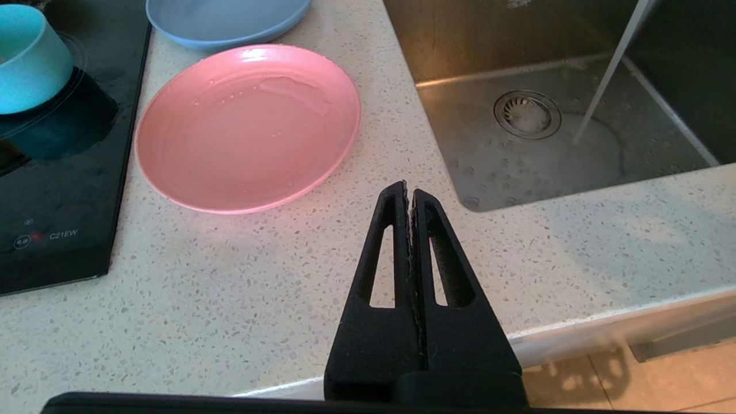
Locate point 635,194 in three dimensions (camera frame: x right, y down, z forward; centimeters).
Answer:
(21.9, -1.4, 30.6)

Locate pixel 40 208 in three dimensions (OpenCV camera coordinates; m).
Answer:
(-0.286, -0.002, 0.327)

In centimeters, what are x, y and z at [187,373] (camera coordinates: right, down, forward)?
(-12.1, 10.9, 25.1)

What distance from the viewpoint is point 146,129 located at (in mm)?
339

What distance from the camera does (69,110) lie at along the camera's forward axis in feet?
1.238

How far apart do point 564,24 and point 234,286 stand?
70.6 cm

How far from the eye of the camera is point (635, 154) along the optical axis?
0.604 meters

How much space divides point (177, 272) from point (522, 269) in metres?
0.260

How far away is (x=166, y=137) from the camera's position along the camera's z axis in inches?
13.67

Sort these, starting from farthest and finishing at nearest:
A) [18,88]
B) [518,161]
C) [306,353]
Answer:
[518,161], [18,88], [306,353]

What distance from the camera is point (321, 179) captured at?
11.77 inches

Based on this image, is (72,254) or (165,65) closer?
(72,254)

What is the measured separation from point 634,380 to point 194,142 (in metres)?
1.020

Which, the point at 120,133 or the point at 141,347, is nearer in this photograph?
the point at 141,347

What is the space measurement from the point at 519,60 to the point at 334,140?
52.0 cm

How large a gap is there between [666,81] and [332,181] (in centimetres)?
66.1

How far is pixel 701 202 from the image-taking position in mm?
299

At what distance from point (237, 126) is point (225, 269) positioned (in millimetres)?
152

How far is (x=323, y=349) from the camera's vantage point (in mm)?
256

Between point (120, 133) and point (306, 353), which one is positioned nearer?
point (306, 353)

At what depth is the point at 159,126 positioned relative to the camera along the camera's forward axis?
0.348 meters

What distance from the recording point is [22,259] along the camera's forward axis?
11.82 inches

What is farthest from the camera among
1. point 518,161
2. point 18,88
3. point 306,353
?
point 518,161
